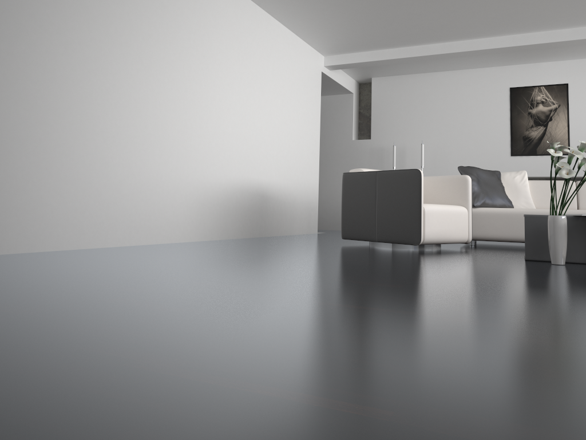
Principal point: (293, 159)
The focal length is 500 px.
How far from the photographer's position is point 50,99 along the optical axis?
310 cm

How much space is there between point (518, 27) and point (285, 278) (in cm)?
503

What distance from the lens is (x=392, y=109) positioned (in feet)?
26.4

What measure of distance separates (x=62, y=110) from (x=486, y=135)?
6.02m

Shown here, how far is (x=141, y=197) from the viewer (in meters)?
3.81

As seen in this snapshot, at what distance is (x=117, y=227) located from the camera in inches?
141

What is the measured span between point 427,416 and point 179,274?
1.62m

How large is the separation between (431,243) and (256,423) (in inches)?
142

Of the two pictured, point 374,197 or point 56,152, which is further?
point 374,197

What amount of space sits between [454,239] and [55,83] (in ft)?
10.7

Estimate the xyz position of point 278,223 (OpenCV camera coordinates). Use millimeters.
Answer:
(-169, 736, 5830)

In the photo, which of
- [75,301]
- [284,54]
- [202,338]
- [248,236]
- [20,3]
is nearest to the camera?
[202,338]

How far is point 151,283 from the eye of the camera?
1913 millimetres

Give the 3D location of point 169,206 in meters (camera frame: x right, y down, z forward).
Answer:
(-1.00, 0.38, 4.10)

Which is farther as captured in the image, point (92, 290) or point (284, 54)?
point (284, 54)

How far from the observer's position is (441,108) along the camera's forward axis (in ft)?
25.3

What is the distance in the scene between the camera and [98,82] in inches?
136

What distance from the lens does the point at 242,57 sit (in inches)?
204

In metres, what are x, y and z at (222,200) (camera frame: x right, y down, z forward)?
(-0.67, 0.39, 4.79)

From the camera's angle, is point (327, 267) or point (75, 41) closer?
point (327, 267)

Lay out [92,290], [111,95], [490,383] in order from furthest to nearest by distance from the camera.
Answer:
[111,95]
[92,290]
[490,383]

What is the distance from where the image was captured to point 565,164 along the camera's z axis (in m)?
3.15

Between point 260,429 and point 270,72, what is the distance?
206 inches
